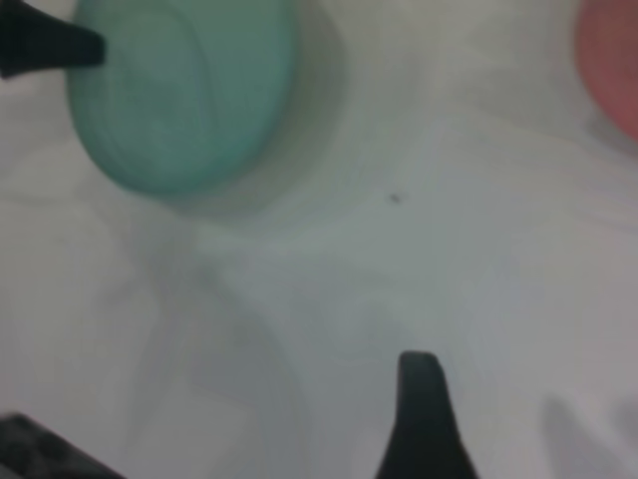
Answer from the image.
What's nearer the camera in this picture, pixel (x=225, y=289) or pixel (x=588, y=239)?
pixel (x=588, y=239)
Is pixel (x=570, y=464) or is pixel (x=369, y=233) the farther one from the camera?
pixel (x=369, y=233)
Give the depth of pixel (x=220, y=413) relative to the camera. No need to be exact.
42 cm
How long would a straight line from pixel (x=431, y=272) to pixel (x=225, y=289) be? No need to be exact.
15 cm
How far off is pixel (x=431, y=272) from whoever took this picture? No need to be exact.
39 cm
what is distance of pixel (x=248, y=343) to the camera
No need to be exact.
42 cm
